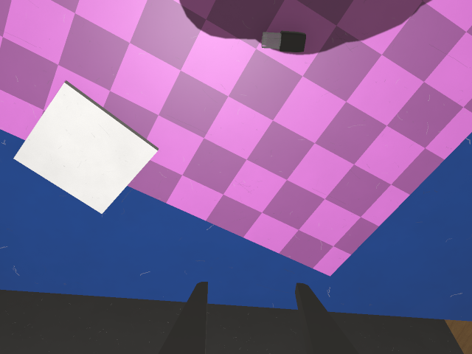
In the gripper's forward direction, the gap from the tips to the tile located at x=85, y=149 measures 26.5 centimetres.
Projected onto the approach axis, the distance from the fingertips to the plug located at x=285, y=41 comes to 25.4 centimetres.
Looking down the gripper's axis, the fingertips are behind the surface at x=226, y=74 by 26.8 centimetres.
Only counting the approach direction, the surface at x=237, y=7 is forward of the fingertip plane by 26.8 centimetres.
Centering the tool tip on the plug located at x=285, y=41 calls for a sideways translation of 4.4 centimetres to the right.
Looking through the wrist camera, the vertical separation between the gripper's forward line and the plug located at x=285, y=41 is 1.1 centimetres up.
